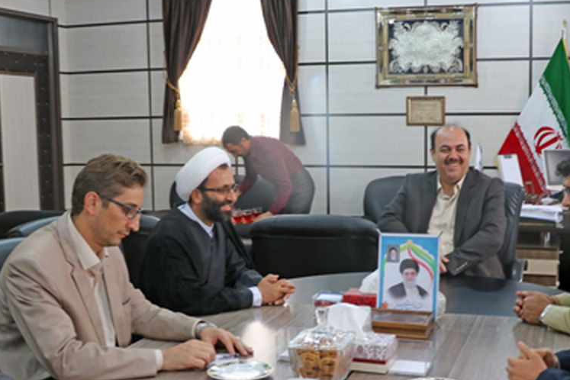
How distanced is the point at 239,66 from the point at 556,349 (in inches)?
210

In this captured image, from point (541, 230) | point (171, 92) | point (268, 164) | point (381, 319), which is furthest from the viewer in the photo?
point (171, 92)

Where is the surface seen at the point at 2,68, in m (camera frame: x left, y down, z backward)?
(2.57, -1.10, -7.10)

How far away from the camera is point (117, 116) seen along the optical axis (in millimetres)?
7747

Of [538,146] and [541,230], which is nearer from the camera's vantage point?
[541,230]

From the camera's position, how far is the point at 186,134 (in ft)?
24.4

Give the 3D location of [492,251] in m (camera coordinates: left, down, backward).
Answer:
(-1.05, 0.31, -3.76)

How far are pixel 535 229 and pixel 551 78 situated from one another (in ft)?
6.51

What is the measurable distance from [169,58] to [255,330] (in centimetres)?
514

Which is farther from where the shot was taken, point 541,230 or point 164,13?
point 164,13

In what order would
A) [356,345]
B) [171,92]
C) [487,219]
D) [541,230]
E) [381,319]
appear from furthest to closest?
[171,92]
[541,230]
[487,219]
[381,319]
[356,345]

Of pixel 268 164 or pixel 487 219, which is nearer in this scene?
pixel 487 219

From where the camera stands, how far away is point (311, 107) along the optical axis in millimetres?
7061

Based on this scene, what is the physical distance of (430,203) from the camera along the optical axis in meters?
4.16

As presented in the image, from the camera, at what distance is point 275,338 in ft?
8.35

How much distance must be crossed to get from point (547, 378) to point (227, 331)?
1077mm

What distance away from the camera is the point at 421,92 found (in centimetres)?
673

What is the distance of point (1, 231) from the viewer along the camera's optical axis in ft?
14.9

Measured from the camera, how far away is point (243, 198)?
21.7ft

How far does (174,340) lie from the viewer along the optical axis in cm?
258

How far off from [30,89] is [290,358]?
612cm

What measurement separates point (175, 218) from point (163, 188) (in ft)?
14.7

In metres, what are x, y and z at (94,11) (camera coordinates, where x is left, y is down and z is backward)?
(1.89, -1.77, -7.70)
